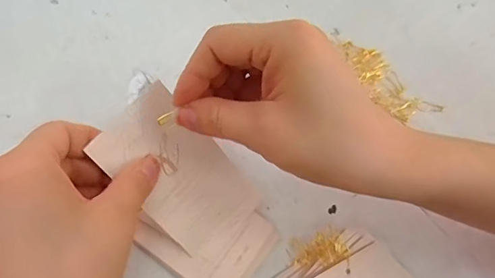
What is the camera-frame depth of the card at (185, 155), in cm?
27.0
